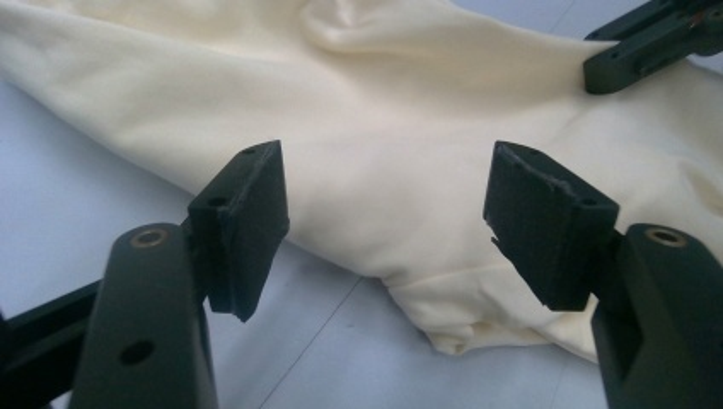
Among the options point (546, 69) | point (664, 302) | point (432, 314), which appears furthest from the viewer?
point (546, 69)

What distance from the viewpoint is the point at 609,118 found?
0.629 feet

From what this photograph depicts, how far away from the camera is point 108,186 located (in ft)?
0.50

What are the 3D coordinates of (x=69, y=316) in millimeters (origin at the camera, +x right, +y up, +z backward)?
(-53, -20, -66)

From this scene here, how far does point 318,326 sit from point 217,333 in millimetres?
37

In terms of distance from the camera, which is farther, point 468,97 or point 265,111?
point 468,97

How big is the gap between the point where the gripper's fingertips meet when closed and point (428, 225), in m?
0.05

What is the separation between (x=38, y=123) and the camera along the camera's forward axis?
0.518 feet

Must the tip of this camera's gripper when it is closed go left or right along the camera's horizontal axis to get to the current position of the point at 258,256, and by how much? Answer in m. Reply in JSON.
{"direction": "left", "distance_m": 0.029}

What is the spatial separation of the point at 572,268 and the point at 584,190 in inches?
0.67

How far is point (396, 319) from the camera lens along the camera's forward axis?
0.15 m

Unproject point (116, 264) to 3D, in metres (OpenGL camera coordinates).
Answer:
(-0.044, -0.011, -0.066)

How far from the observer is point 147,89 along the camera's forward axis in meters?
0.13

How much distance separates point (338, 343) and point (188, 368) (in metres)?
0.10

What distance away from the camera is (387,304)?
0.16m

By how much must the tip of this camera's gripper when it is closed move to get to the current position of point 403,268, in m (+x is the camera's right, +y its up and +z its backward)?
(0.012, -0.030, -0.039)

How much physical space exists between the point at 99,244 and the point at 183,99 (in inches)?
2.52

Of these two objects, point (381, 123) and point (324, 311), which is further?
point (381, 123)

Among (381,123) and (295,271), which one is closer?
(295,271)

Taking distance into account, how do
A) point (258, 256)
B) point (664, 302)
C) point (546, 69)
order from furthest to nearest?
point (546, 69)
point (258, 256)
point (664, 302)

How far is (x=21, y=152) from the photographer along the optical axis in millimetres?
150

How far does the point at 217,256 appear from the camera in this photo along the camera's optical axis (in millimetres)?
75

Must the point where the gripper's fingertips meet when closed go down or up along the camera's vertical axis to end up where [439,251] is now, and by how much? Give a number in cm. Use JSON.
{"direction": "down", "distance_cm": 2.3}

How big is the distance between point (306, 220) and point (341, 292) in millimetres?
35

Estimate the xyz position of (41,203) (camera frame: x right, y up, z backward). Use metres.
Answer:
(-0.124, 0.000, -0.142)

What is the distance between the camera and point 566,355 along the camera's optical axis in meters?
0.16

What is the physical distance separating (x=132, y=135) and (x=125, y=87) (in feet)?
0.06
